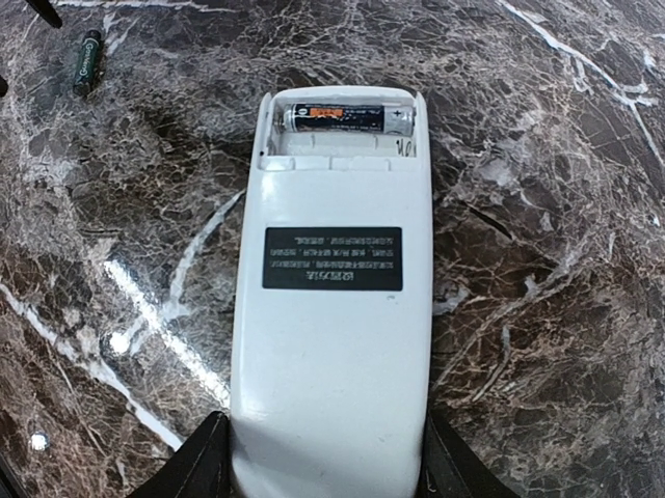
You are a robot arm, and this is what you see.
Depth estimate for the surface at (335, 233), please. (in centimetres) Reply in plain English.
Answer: The estimated depth of the surface at (335, 233) from the camera is 9.6 centimetres.
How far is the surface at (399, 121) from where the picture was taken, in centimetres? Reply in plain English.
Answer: From the lens, the surface at (399, 121) is about 10.6 centimetres away.
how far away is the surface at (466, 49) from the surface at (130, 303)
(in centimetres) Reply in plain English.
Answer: The Euclidean distance from the surface at (130, 303) to the surface at (466, 49) measures 16.5 centimetres.
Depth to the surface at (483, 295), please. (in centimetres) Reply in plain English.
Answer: The surface at (483, 295) appears at a camera distance of 10.5 centimetres.
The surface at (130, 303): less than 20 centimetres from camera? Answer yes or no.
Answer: yes
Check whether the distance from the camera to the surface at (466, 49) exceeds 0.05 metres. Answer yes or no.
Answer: yes
